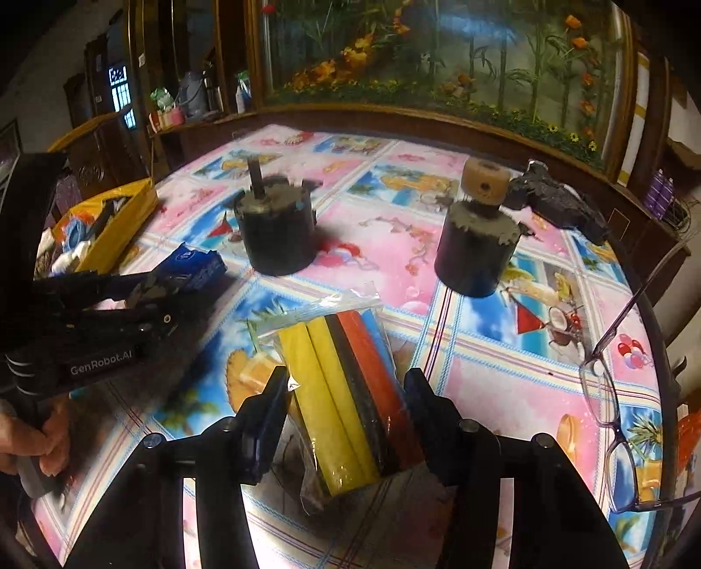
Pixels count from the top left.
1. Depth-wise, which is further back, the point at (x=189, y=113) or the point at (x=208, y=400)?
The point at (x=189, y=113)
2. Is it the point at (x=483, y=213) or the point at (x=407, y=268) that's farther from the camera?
The point at (x=407, y=268)
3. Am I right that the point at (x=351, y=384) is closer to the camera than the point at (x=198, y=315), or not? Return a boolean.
True
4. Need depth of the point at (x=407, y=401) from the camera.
Approximately 4 inches
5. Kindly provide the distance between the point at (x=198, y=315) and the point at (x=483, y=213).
Approximately 9 inches
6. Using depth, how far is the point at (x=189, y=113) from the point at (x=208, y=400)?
Approximately 72 inches
